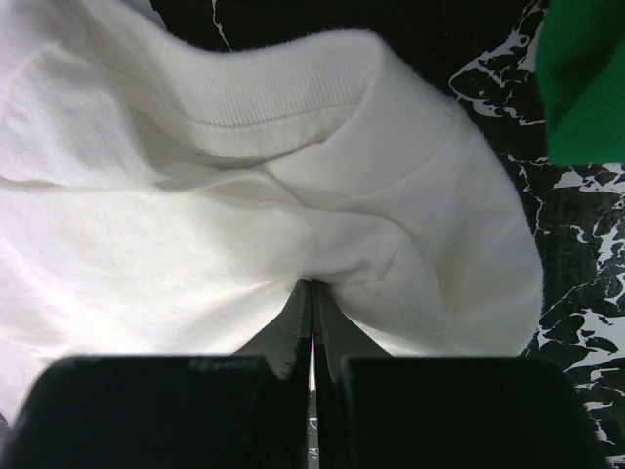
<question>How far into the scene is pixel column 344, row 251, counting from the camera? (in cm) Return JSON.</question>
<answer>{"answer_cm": 13.2}</answer>
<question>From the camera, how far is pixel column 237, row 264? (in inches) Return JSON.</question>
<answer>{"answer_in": 5.5}</answer>
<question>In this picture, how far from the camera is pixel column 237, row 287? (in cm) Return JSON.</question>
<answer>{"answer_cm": 15.0}</answer>
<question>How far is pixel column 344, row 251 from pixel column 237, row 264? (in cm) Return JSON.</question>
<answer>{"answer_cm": 4.0}</answer>
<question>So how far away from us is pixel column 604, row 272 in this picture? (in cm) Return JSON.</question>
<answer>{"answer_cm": 12.5}</answer>
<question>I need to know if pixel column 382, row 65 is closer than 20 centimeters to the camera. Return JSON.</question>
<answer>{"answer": true}</answer>
